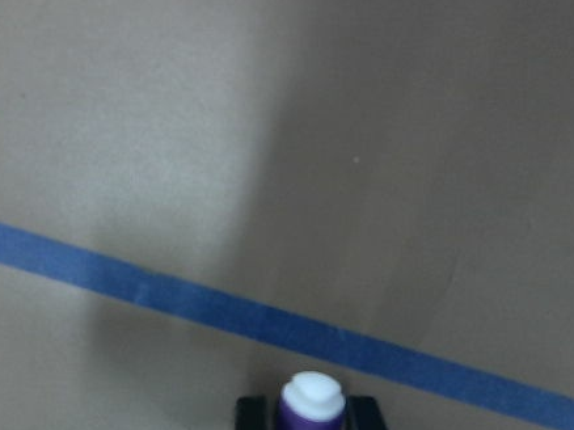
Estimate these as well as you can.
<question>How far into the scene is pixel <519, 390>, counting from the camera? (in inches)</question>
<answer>6.3 in</answer>
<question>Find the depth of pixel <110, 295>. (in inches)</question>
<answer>5.8 in</answer>
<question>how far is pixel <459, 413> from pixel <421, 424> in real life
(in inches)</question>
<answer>0.4 in</answer>
